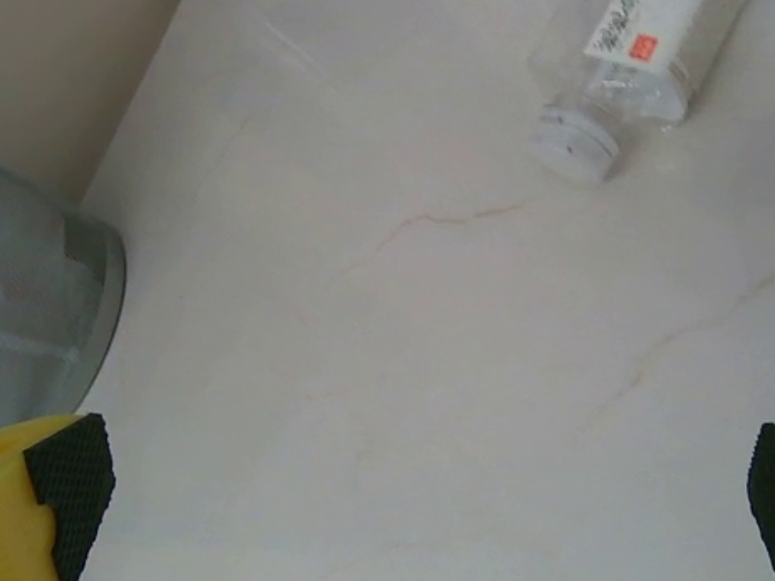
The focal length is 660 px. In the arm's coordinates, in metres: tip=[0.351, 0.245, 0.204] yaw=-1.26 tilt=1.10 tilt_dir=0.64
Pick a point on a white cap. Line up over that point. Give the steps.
White cap: pixel (571, 140)
Where the gripper would land: (717, 540)
Error right in the picture ≈ -0.019 m
Error up in the picture ≈ 0.155 m
Picture right, in the arm's axes = (cos(yaw), sin(yaw)) = (cos(-1.26), sin(-1.26)) = (0.306, -0.952)
Picture up, in the arm's axes = (-sin(yaw), cos(yaw)) = (0.952, 0.306)
Move = error right × picture right + error up × picture up = -0.019 × (0.306, -0.952) + 0.155 × (0.952, 0.306) = (0.142, 0.066) m
Target = tip + move = (0.351, 0.245) + (0.142, 0.066) = (0.493, 0.311) m
Distance to move = √(0.142² + 0.066²) = 0.157 m
Lined up before the move (within 0.02 m)? 0.157 ≥ 0.02, so no
